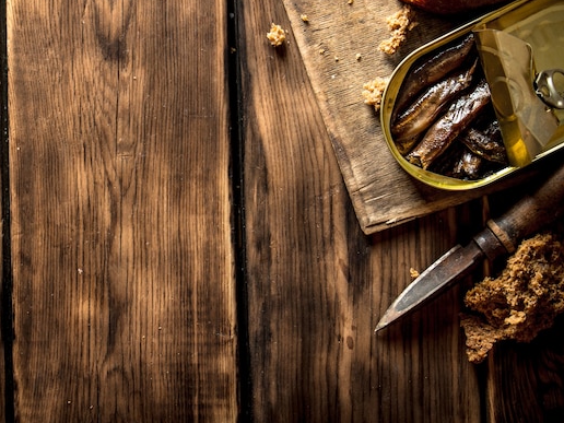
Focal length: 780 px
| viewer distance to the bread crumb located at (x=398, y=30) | 36 cm. |
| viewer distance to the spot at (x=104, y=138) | 37 cm. |
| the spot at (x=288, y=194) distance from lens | 37 cm. |
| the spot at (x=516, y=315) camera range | 35 cm. |
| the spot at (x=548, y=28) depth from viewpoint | 35 cm. |
